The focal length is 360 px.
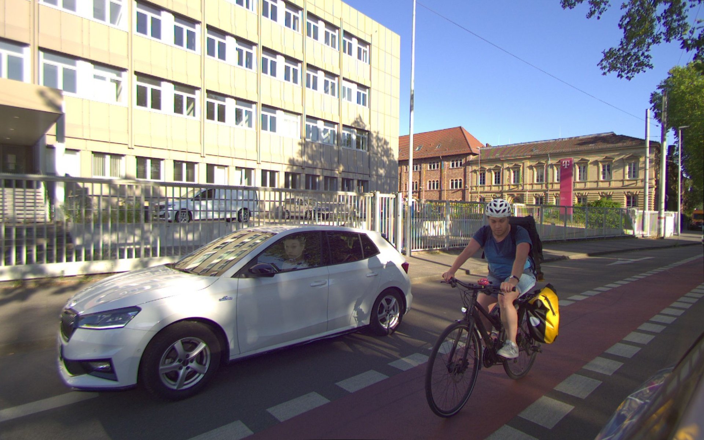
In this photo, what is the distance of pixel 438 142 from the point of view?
2683 inches

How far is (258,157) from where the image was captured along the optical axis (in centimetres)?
2995

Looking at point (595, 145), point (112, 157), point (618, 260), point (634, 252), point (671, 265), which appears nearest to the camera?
point (671, 265)

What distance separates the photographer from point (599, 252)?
15.7 metres

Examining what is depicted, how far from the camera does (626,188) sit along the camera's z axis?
46731 mm

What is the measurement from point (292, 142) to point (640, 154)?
43546mm

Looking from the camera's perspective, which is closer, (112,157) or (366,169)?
(112,157)

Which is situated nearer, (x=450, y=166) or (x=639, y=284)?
(x=639, y=284)

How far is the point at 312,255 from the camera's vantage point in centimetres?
429

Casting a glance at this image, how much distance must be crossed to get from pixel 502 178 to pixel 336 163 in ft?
111

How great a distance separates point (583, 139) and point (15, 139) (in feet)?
203

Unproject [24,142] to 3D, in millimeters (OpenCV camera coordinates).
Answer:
(-17701, -3866, 19945)

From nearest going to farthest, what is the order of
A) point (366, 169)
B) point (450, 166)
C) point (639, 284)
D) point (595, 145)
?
1. point (639, 284)
2. point (366, 169)
3. point (595, 145)
4. point (450, 166)

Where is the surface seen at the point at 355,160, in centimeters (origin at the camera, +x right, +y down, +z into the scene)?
(88, -562, 3850)

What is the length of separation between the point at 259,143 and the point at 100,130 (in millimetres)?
11000

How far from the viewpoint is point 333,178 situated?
36957mm

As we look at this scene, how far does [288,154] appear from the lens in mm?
32187

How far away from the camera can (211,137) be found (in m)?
27.2

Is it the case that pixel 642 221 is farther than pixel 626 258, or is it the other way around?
pixel 642 221

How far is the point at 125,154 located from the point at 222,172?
273 inches

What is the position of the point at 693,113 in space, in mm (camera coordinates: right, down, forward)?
(44420, -12615, 46649)

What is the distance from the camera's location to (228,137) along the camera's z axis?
28225 mm

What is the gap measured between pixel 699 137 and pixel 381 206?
5399 centimetres
